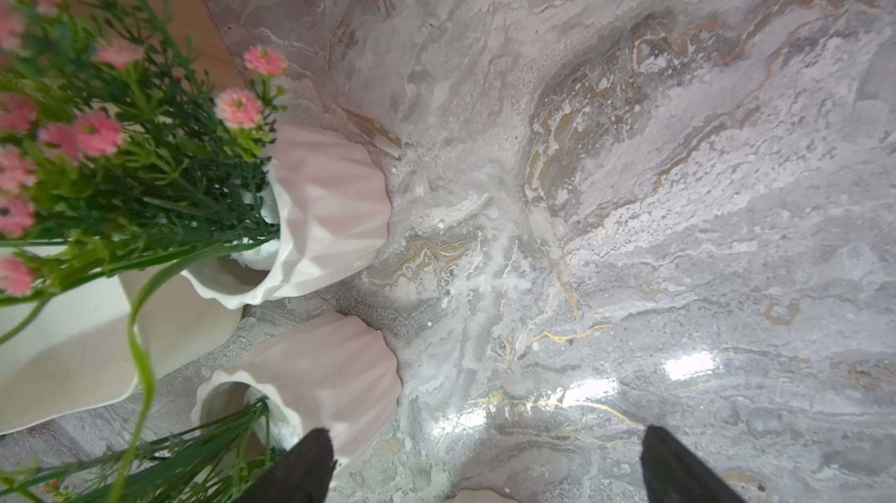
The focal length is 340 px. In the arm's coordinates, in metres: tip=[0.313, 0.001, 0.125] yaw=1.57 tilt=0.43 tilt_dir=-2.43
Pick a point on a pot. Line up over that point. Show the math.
Pot: at (325, 175)
Where the gripper would land: (538, 316)
Error right in the image: about -0.101 m
Error up in the image: about 0.075 m
Image right, in the arm's axes = (cos(yaw), sin(yaw)) = (cos(1.57), sin(1.57)) = (0.001, 1.000)
Image up, in the arm's axes = (-sin(yaw), cos(yaw)) = (-1.000, 0.001)
Move = error right * image right + error up * image up = -0.101 * (0.001, 1.000) + 0.075 * (-1.000, 0.001) = (-0.075, -0.101) m
New position = tip + move = (0.313, 0.001) + (-0.075, -0.101) = (0.238, -0.100) m
Length of the move = sqrt((-0.075)^2 + (-0.101)^2) = 0.126 m
Lined up before the move (within 0.02 m)? 0.126 >= 0.02, so no
